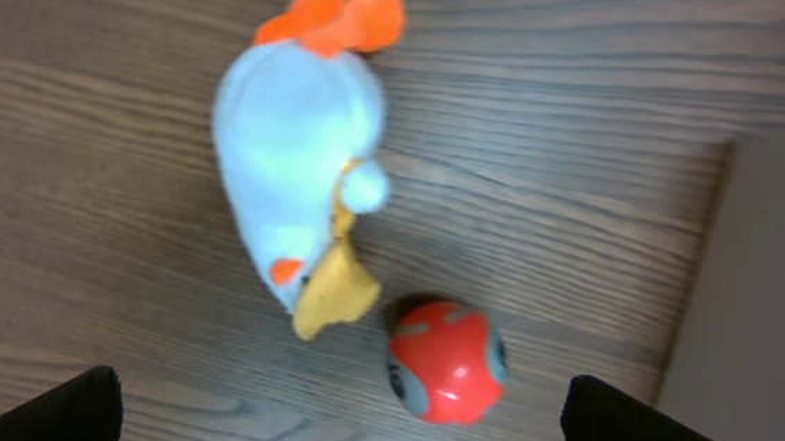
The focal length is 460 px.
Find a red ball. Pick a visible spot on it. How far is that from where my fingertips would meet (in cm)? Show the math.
Where the fingertips would meet: pixel (342, 390), depth ≈ 9.5 cm
Red ball: pixel (448, 370), depth ≈ 20.0 cm
Ahead = object depth - fingertip depth = 20.0 - 9.5 = 10.5 cm
Right of the fingertips ≈ 4.6 cm
Down from the fingertips ≈ 2.8 cm
Distance = sqrt(ahead^2 + right^2 + down^2) = sqrt(10.5^2 + 4.6^2 + 2.8^2) = 11.8 cm
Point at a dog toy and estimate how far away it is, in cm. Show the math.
Pixel: (298, 104)
Opposite edges: (218, 150), (379, 165)
Size in pixels = sqrt((379 - 218)^2 + (165 - 150)^2) = 162 px
Real size ≈ 6.5 cm
Distance from the camera = focal length * real size / size in pixels = 460 * 6.5 / 162 = 18.5 cm
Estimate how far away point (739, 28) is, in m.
0.225
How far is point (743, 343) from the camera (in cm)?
20.4
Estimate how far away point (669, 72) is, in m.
0.230
